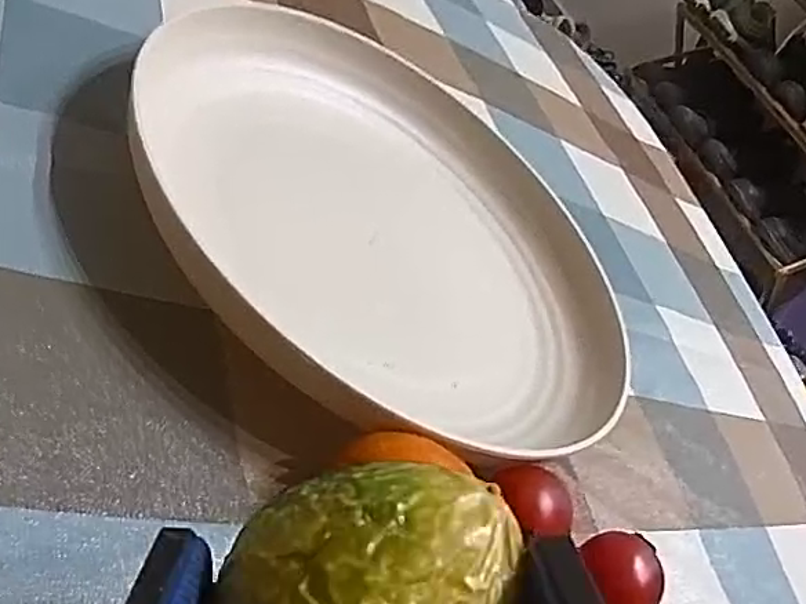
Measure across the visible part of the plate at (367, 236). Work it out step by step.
Physical size ≈ 20.7 cm
Edges: (143, 46), (604, 433)
Apparent size = √((604 − 143)² + (433 − 46)²) = 602 px
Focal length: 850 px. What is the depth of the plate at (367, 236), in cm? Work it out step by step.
Depth = focal length × physical size ÷ apparent size = 850 × 20.7 ÷ 602 = 29.2 cm
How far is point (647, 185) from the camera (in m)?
0.60
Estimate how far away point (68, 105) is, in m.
0.27
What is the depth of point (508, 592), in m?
0.11
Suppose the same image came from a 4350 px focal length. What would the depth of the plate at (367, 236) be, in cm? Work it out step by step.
Depth = focal length × physical size ÷ apparent size = 4350 × 20.7 ÷ 602 = 149.6 cm
